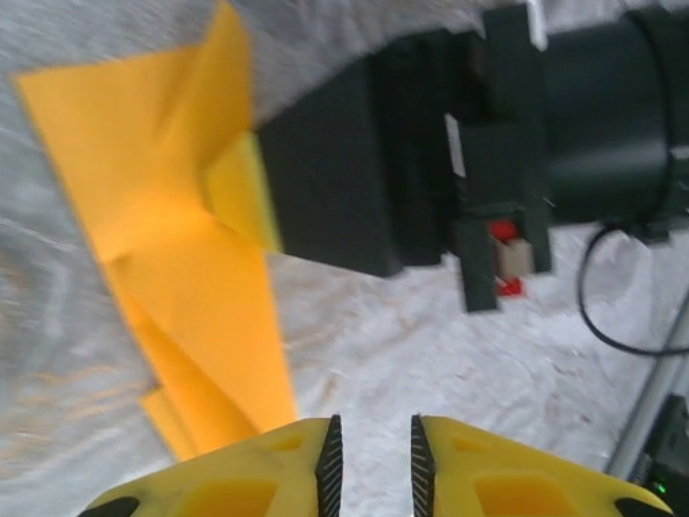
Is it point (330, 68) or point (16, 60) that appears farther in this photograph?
point (330, 68)

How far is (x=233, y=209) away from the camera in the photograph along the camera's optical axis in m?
0.165

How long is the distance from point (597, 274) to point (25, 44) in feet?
1.152

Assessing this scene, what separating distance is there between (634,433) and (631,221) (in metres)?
0.314

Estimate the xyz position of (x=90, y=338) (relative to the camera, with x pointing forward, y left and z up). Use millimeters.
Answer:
(155, 72, -23)

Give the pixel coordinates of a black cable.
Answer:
[597, 330]

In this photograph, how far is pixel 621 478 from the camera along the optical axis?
37.0 centimetres

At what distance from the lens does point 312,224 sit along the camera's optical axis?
5.87 inches

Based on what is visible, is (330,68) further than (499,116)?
Yes

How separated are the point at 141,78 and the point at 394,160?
0.282ft

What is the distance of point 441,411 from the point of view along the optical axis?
0.250m

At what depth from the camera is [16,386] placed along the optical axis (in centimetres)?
14.3

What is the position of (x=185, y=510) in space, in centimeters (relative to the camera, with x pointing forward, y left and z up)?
(6.3, 1.8, -2.9)

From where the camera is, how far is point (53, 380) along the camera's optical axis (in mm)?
148

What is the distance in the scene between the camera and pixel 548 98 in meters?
0.129

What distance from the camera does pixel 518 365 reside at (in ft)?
0.968

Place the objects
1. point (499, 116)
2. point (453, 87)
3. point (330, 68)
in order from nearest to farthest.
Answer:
1. point (499, 116)
2. point (453, 87)
3. point (330, 68)

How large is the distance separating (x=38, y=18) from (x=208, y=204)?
2.74 inches
